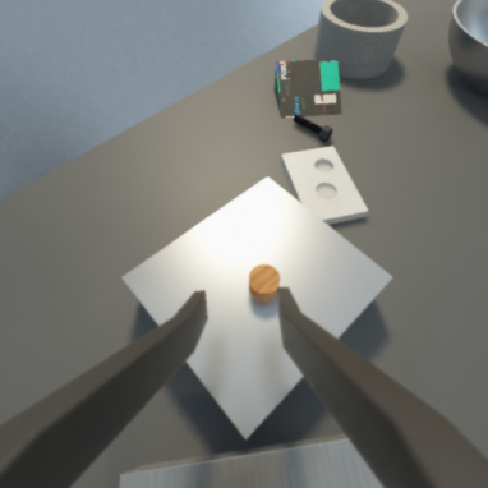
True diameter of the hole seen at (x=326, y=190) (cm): 2
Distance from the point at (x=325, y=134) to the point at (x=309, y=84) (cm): 7
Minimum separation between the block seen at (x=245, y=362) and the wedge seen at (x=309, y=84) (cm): 12
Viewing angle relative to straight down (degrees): 31
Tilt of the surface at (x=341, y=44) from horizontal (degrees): 90
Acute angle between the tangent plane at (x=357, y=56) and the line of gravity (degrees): 0
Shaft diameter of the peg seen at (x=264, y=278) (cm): 2
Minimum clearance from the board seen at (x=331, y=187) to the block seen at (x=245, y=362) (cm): 1
